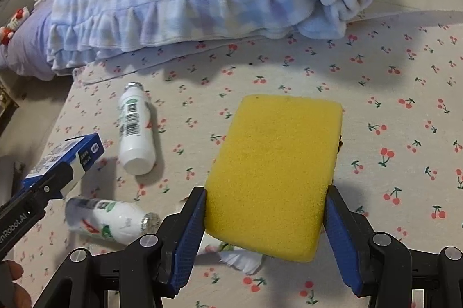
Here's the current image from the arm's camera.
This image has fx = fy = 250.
Does the width of the yellow sponge exceed 2.9 centimetres? Write 1 for yes and 0 for no. Answer: 1
